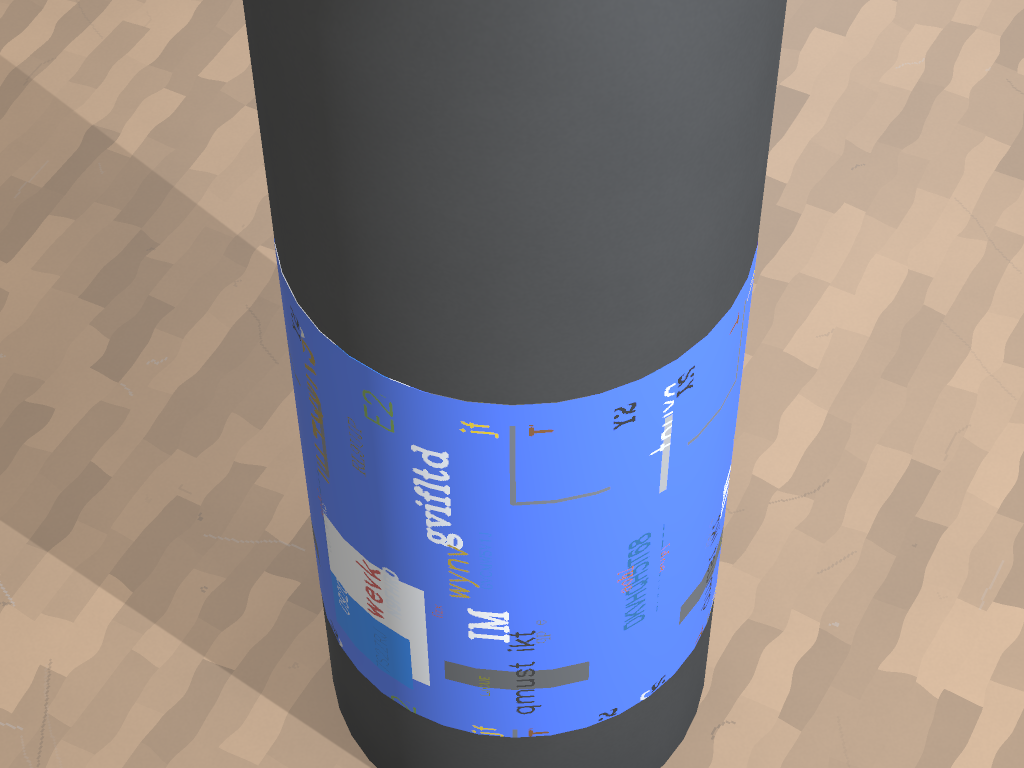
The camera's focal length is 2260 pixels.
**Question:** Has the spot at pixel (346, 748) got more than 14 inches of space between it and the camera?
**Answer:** yes

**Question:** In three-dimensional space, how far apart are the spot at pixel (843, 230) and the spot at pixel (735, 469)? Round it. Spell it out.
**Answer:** three inches

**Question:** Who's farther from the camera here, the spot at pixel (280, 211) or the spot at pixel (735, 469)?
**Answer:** the spot at pixel (735, 469)

